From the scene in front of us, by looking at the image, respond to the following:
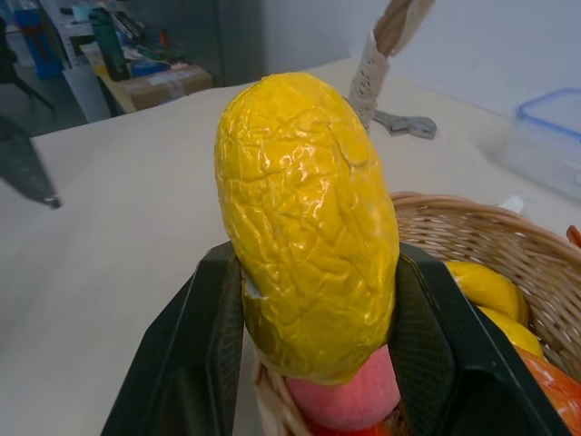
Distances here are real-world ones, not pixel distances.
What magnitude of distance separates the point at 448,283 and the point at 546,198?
0.406 meters

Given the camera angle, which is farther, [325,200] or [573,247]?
[573,247]

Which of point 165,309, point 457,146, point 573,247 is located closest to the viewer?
point 165,309

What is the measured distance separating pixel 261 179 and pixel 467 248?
236 mm

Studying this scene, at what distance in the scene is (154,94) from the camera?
1.013 m

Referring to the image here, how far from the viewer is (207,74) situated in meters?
1.027

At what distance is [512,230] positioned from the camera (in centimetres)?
24.6

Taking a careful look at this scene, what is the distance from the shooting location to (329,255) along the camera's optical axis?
2.88 inches

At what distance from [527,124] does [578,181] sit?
85 mm

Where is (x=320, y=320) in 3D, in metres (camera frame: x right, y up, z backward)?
(0.007, -0.021, -0.074)

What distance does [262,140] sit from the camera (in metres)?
0.079

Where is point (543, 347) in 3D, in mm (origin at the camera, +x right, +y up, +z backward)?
(172, -87, -236)

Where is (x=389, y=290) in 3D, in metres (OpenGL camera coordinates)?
(0.023, -0.016, -0.079)

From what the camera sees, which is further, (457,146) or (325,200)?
(457,146)

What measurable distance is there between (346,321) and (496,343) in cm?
2.7

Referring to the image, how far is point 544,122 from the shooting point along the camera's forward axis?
38.8 centimetres

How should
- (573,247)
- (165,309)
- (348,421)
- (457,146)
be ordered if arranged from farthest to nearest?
(457,146) > (573,247) > (348,421) > (165,309)

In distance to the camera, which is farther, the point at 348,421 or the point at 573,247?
the point at 573,247

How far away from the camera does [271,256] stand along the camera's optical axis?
0.075 metres

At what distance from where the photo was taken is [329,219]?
2.91 inches

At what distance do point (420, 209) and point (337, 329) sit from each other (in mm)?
205

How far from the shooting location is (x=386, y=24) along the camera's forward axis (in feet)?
0.487

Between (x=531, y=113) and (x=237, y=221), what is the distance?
50.9 centimetres
